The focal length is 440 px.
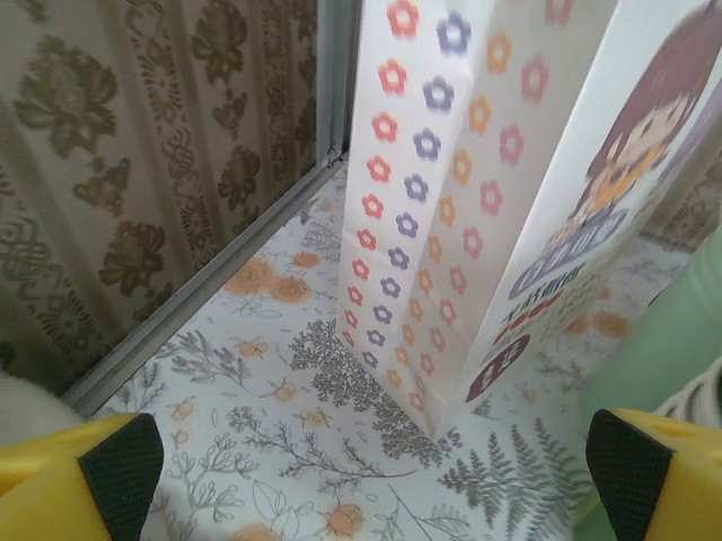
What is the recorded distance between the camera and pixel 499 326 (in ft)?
0.76

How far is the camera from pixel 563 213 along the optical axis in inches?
6.78

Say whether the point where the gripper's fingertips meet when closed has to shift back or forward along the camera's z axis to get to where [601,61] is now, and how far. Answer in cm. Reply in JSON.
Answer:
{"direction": "forward", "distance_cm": 2.5}

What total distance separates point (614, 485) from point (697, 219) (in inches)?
20.08

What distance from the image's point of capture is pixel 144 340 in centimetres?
38.8

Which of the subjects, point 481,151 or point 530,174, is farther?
point 481,151

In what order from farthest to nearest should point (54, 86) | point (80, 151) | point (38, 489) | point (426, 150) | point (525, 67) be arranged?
1. point (80, 151)
2. point (54, 86)
3. point (426, 150)
4. point (525, 67)
5. point (38, 489)

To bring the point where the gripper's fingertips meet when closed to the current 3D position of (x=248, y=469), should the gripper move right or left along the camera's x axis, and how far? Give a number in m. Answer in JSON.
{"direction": "left", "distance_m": 0.075}

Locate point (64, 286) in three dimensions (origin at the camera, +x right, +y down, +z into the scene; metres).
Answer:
(-0.219, 0.011, 0.318)

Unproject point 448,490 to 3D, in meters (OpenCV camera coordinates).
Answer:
(0.053, 0.139, 0.276)

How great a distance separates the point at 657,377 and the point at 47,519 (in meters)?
0.28

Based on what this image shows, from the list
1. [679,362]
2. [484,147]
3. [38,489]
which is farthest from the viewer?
[679,362]

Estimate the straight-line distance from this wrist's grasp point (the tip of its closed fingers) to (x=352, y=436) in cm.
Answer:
21.7

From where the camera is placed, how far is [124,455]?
0.08 metres

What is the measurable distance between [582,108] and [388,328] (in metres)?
0.19

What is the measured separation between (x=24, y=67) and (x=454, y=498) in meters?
0.36

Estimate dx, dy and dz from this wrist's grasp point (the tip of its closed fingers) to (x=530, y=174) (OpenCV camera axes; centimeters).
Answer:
(5.4, -6.7, 5.5)

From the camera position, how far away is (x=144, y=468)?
90 millimetres

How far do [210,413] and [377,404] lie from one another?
116 millimetres

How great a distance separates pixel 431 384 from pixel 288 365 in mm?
119

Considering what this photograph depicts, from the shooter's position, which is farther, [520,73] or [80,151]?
[80,151]

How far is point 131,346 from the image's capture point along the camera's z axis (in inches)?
15.01

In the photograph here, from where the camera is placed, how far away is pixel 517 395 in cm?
32.8

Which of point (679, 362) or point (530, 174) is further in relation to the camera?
point (679, 362)

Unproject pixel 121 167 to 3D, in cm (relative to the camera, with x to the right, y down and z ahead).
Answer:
(-18.1, -7.7, 32.4)

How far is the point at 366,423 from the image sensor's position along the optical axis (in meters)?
0.30

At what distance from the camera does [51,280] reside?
30.6 cm
